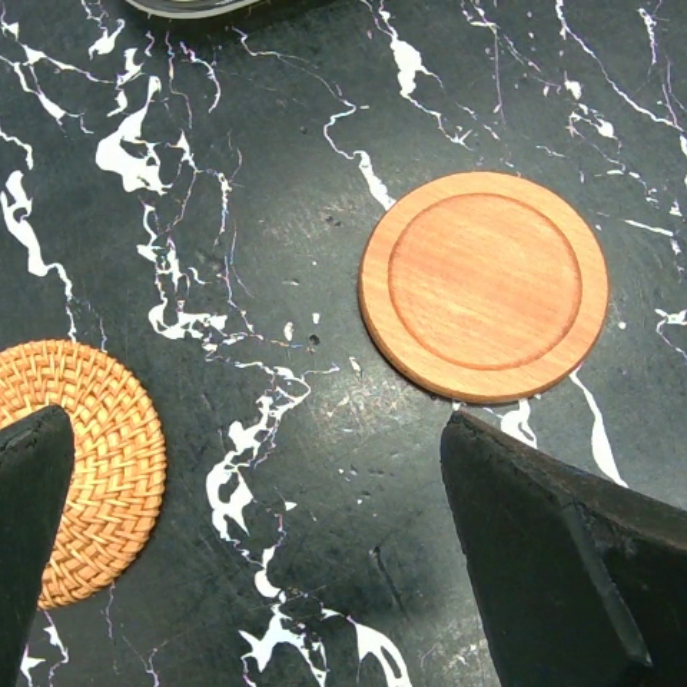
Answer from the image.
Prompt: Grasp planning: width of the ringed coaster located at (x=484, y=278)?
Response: 3.5 inches

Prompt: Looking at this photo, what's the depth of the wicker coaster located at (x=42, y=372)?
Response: 9.4 inches

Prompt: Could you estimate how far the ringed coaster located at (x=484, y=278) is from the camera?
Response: 9.0 inches

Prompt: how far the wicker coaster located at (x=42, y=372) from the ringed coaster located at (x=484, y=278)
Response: 6.7 inches

